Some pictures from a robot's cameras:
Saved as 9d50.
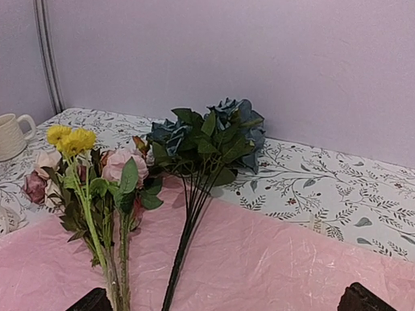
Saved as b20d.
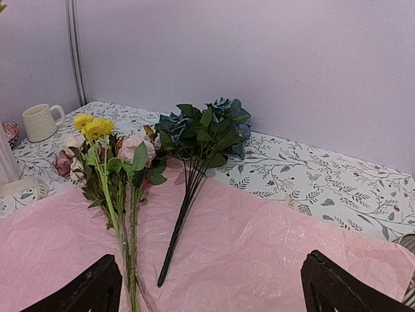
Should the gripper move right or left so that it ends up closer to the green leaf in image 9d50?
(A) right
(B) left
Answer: B
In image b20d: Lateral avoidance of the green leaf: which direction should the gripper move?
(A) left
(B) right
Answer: B
